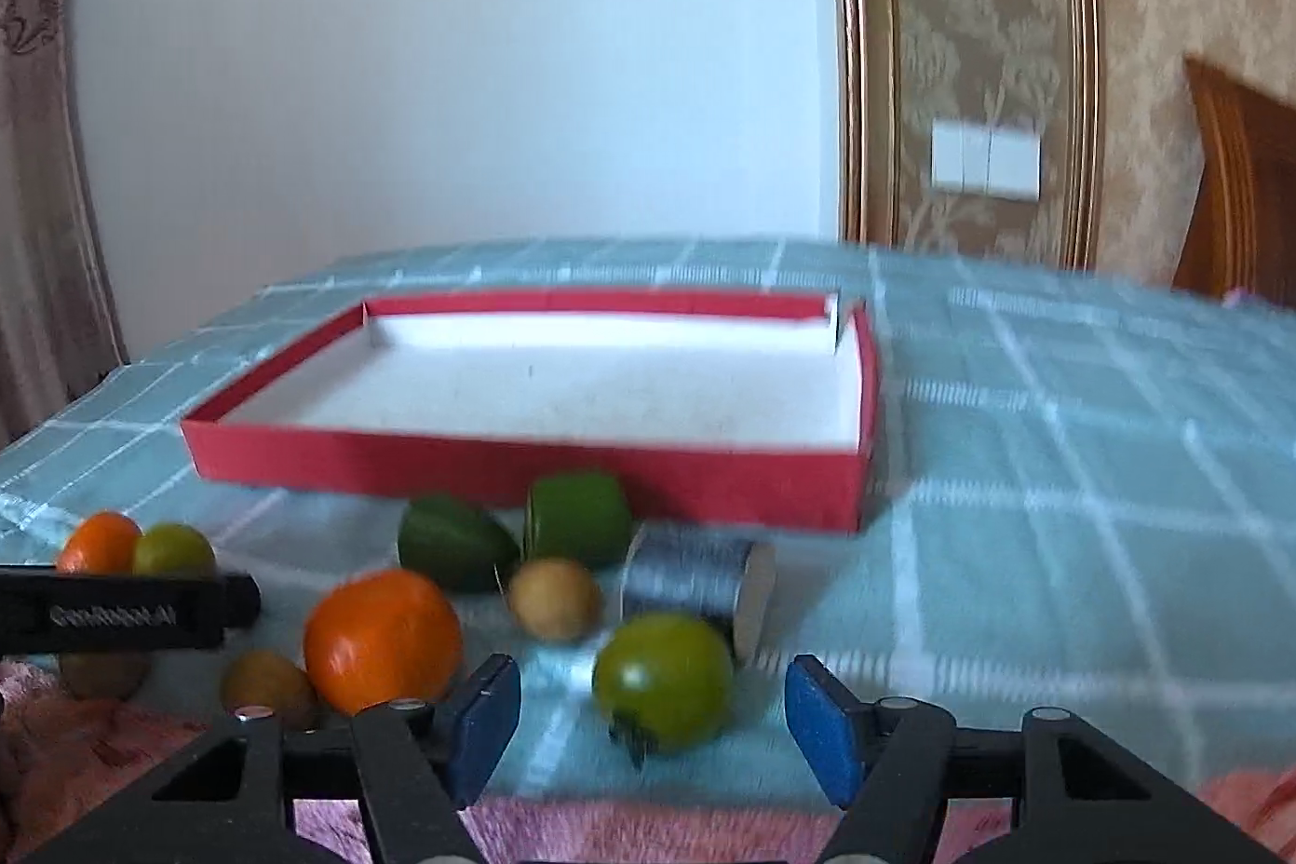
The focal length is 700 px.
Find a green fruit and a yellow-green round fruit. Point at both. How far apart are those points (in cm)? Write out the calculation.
Green fruit: pixel (662, 679), depth ≈ 15.5 cm
Yellow-green round fruit: pixel (171, 548), depth ≈ 20.6 cm
Difference in the image plane ≈ 17.6 cm
Depth difference = 20.6 - 15.5 = 5.1 cm
Distance = √(difference in the image plane² + depth difference²) = √(17.6² + 5.1²) = 18.3 cm
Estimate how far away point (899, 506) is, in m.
0.259
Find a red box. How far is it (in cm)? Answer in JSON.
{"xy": [724, 405], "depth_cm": 33.7}
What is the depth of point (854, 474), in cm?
22.9
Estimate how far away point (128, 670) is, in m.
0.181
